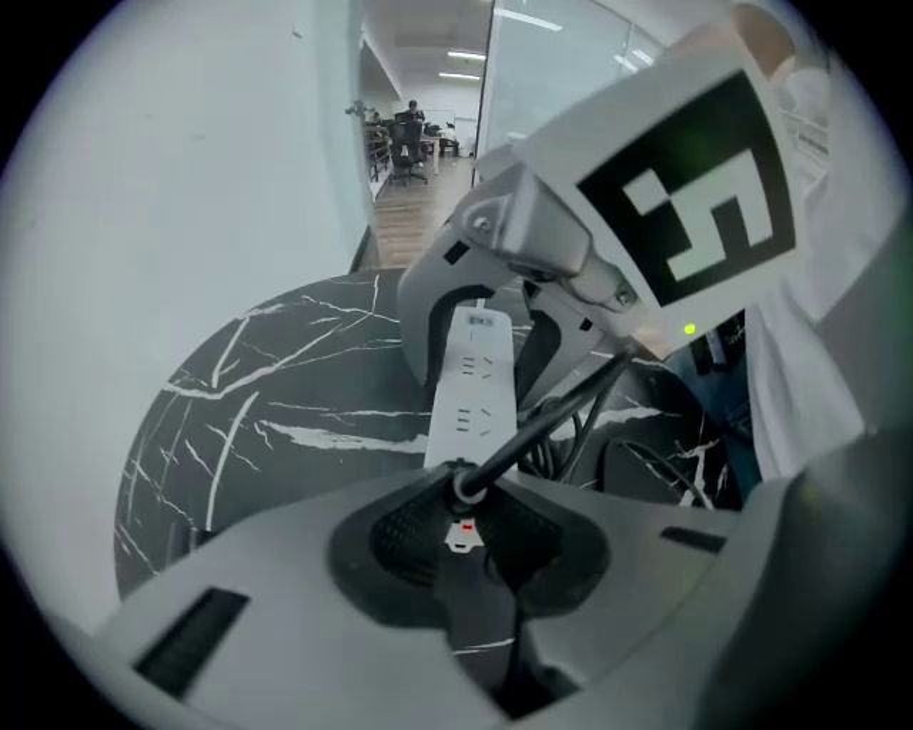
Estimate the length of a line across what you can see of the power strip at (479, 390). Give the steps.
Physical size ≈ 5.4 cm
Opposite edges: (438, 384), (514, 396)
Apparent size = √((514 - 438)² + (396 - 384)²) = 77 px
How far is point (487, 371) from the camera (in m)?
0.15
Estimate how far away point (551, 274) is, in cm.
7.6
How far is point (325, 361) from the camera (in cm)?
17.9
